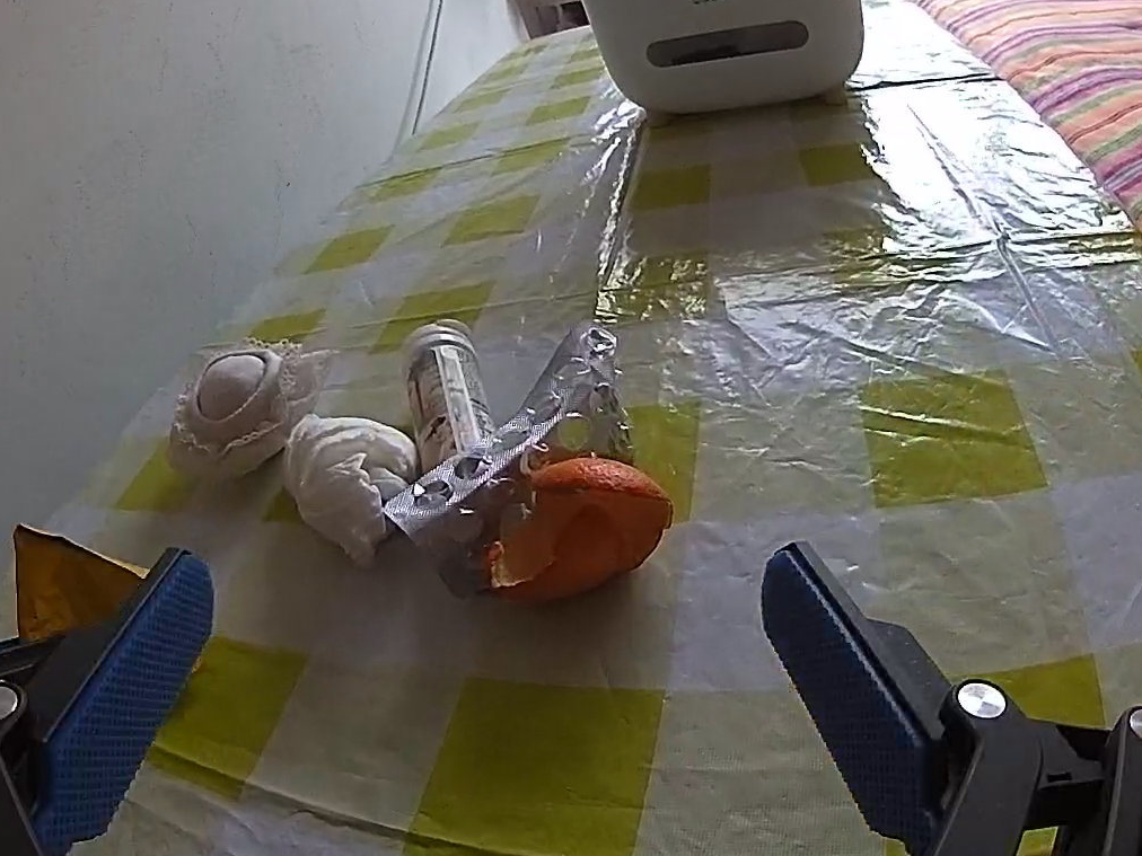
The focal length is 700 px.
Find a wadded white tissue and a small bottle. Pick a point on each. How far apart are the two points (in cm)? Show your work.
Wadded white tissue: pixel (347, 481), depth ≈ 21.2 cm
Small bottle: pixel (442, 385), depth ≈ 25.5 cm
Offset across the image ≈ 4.0 cm
Depth offset = 25.5 - 21.2 = 4.3 cm
Total distance = √(offset across the image² + depth offset²) = √(4.0² + 4.3²) = 5.9 cm
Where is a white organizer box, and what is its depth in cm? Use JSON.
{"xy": [725, 29], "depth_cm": 40.5}
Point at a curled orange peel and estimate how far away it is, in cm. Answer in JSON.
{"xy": [578, 526], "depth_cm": 18.0}
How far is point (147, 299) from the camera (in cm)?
65.3
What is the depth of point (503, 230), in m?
0.426
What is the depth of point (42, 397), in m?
0.538
